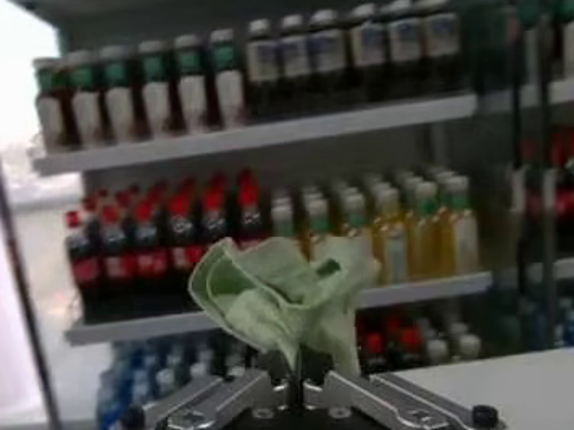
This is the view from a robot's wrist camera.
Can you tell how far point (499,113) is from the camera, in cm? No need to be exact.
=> Approx. 101 centimeters
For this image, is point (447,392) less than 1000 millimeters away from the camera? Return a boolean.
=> True
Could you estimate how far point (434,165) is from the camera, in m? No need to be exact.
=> Approx. 1.38 meters
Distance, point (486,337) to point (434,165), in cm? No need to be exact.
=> Approx. 45 centimeters
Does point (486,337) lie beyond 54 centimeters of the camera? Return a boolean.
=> True
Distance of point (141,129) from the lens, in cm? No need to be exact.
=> Approx. 107 centimeters
